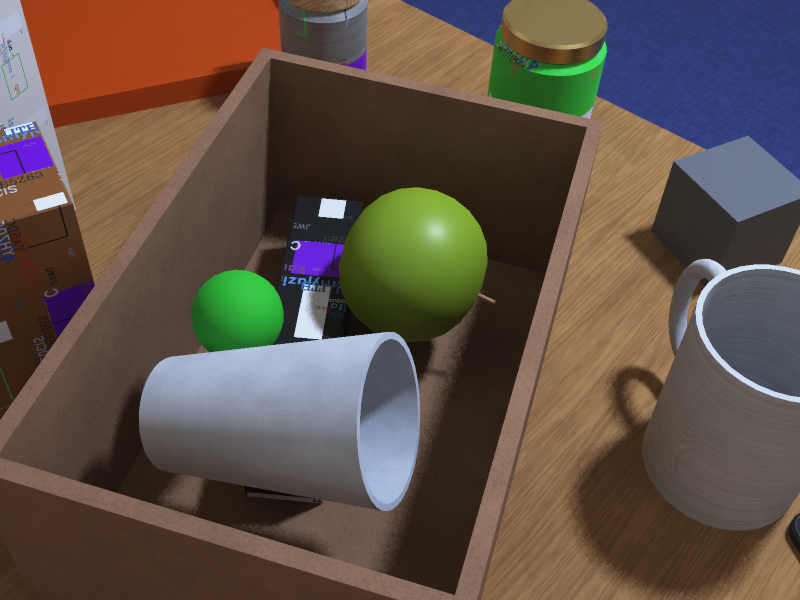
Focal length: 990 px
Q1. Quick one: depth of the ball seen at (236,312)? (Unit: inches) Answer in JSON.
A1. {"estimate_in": 17.5}

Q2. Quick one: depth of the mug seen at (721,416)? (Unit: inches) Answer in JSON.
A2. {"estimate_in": 18.1}

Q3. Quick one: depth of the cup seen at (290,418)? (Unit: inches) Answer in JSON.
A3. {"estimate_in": 15.5}

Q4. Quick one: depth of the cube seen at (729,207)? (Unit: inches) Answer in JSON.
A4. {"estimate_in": 23.3}

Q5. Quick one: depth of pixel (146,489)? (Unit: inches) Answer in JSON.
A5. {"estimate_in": 20.1}

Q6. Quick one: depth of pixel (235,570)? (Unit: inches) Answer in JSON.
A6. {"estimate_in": 14.8}

